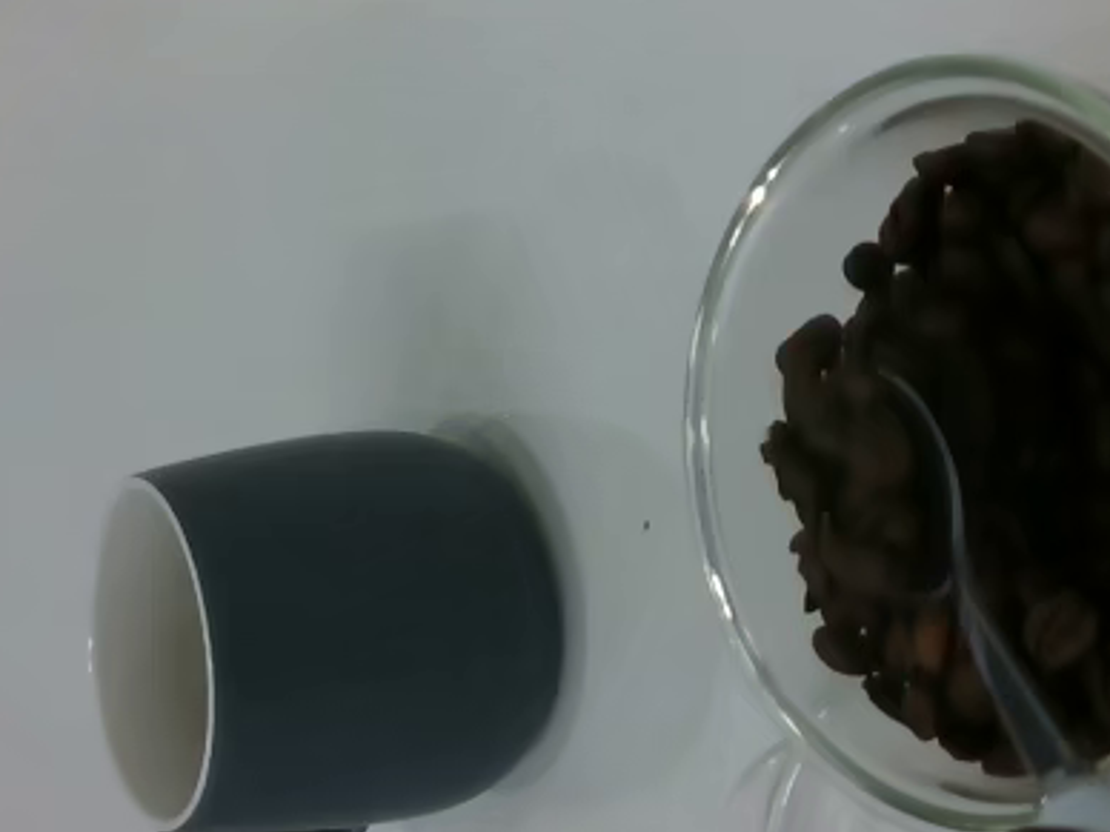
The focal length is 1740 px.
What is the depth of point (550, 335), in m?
0.400
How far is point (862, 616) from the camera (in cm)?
22.2
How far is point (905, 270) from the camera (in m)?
0.219
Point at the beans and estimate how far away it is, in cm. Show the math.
Pixel: (1028, 438)
Edge pixels: (918, 159), (1087, 756)
Size in pixels = sqrt((1087 - 918)^2 + (756 - 159)^2) = 620 px
True size ≈ 7.4 cm
Depth = focal length * true size / size in pixels = 1740 * 7.4 / 620 = 20.8 cm
